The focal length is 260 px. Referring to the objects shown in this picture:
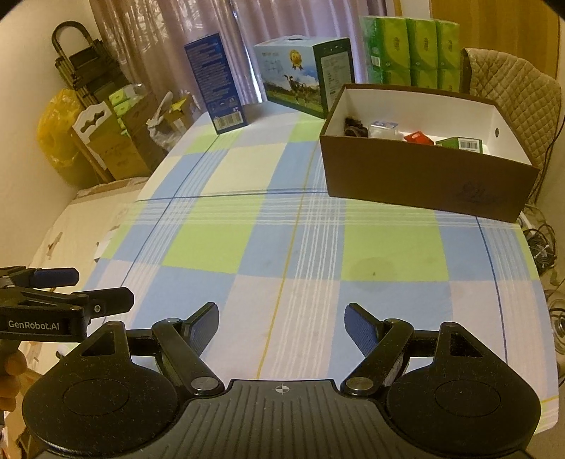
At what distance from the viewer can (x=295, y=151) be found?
1.807 ft

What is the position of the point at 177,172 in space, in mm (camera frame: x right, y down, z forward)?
(-259, -180, 609)

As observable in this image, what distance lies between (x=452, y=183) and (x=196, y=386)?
1.302 ft

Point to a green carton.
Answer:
(459, 144)

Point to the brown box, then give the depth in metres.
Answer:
[423,176], 0.333 metres

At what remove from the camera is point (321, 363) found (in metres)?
0.274

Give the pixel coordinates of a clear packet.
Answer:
[383,127]

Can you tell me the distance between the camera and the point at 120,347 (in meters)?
0.065

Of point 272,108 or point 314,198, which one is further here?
point 272,108

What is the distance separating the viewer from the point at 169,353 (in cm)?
7.1

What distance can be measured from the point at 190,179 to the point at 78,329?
0.506 meters

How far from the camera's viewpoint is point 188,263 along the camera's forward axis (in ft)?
1.355

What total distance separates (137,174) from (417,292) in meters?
1.409

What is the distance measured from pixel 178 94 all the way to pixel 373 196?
177.3 centimetres

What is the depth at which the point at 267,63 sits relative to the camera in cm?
63.7

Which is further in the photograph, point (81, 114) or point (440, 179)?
point (81, 114)

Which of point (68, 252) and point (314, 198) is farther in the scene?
point (68, 252)

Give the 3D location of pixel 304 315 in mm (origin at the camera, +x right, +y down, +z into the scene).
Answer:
(28, 86, 317)

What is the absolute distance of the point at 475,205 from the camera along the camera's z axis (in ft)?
1.082

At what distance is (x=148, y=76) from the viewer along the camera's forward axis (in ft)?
4.798
